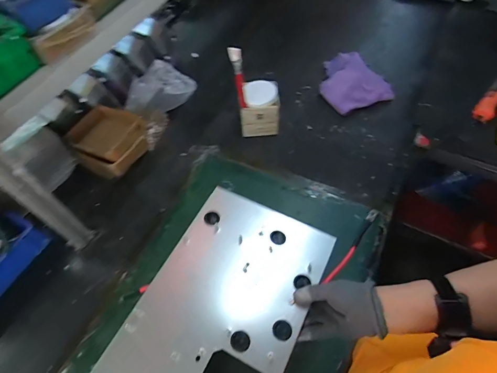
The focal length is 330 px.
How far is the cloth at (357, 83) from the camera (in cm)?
103.2
